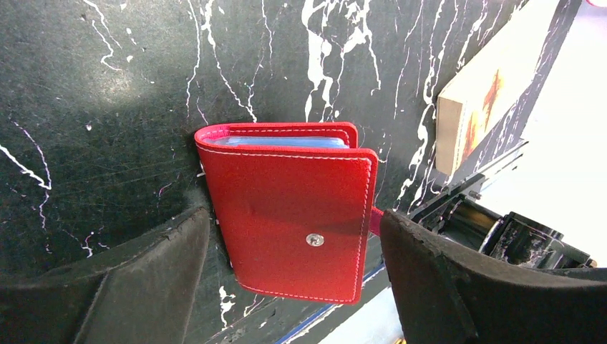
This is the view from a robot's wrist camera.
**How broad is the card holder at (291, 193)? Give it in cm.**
7.8

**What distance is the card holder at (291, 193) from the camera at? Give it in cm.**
14.0

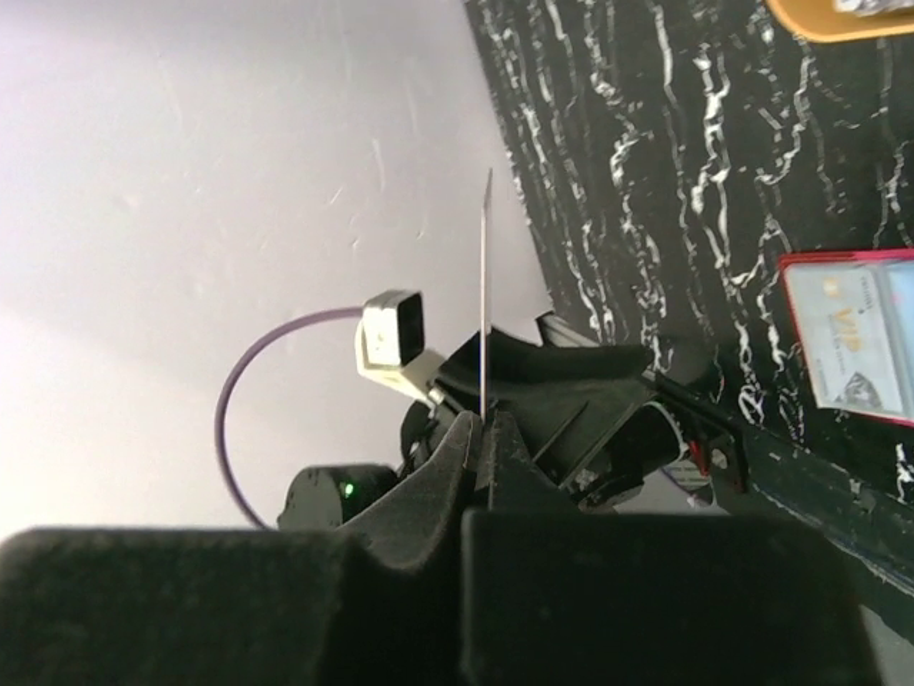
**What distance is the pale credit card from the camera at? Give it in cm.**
34.9

